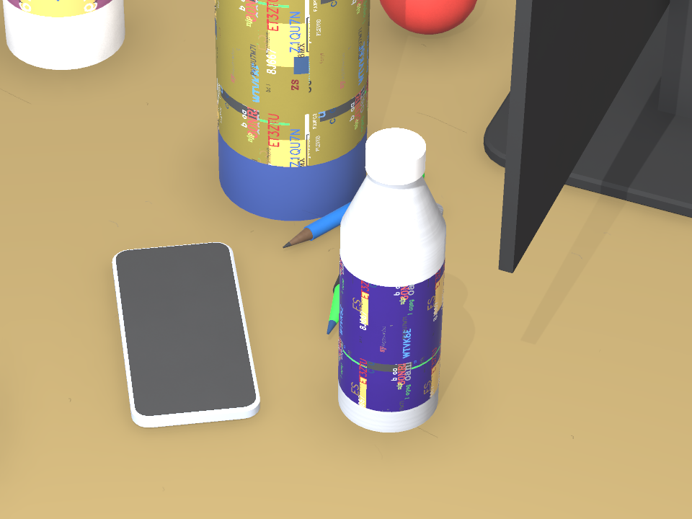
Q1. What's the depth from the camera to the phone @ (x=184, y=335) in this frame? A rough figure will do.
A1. 5 feet.

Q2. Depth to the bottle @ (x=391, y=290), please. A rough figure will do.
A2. 4 feet.

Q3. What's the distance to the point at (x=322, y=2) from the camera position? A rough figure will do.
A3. 5 feet.

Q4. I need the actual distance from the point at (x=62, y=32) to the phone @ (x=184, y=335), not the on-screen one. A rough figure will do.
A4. 1 foot.

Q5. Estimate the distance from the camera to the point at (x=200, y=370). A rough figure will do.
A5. 4 feet.

